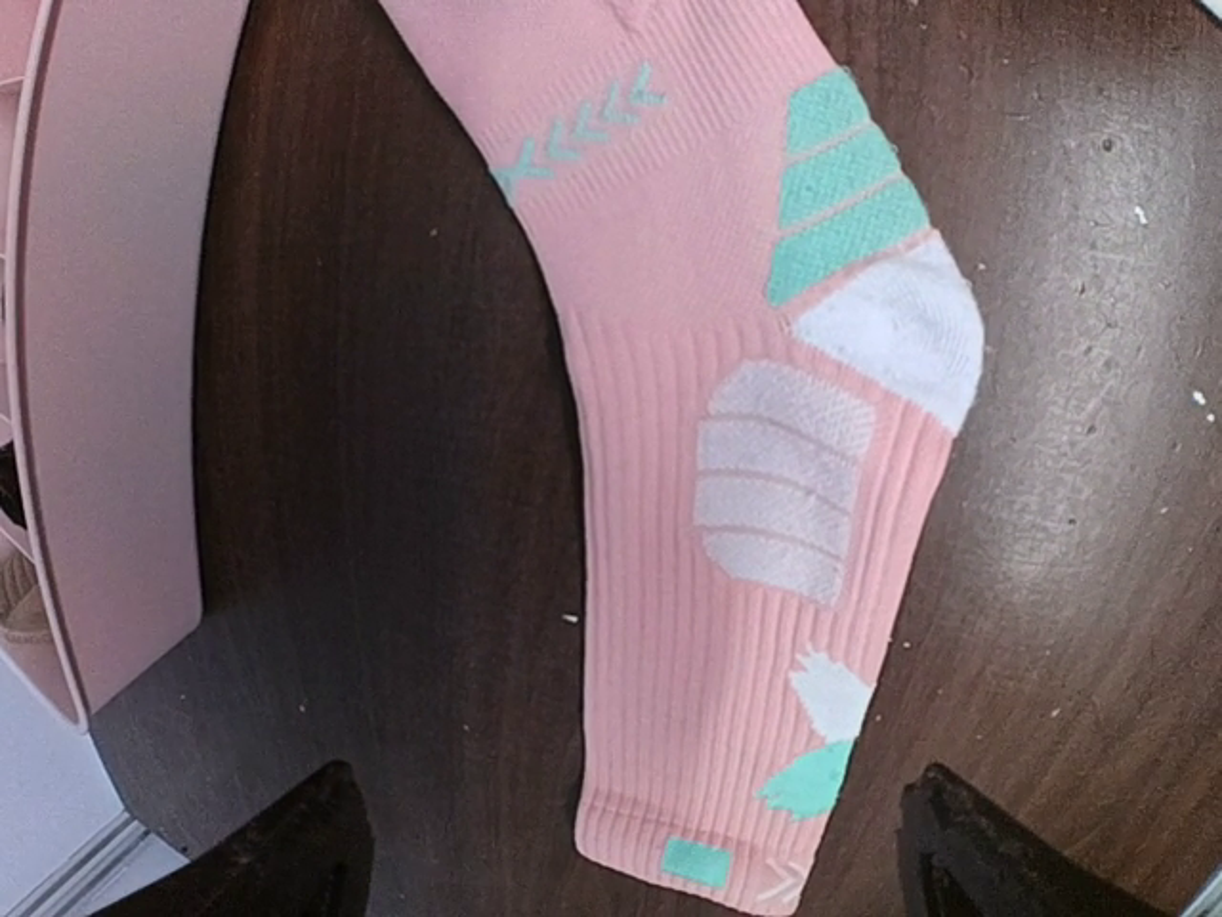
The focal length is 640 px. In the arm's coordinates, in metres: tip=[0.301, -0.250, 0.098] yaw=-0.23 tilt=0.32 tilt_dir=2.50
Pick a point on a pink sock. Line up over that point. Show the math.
Pink sock: pixel (770, 319)
Spot straight below the gripper: (724, 593)
Offset right in the picture ~ 0.008 m
Offset up in the picture ~ 0.071 m
Picture right, in the arm's axes = (cos(yaw), sin(yaw)) = (cos(-0.23), sin(-0.23)) = (0.974, -0.228)
Picture up, in the arm's axes = (-sin(yaw), cos(yaw)) = (0.228, 0.974)
Move = offset right * picture right + offset up * picture up = 0.008 * (0.974, -0.228) + 0.071 * (0.228, 0.974) = (0.024, 0.067) m
New position = tip + move = (0.301, -0.250) + (0.024, 0.067) = (0.325, -0.183) m
Distance to move = sqrt(0.024**2 + 0.067**2) = 0.071 m
Lined up already (within 0.02 m)? 0.071 >= 0.02, so no
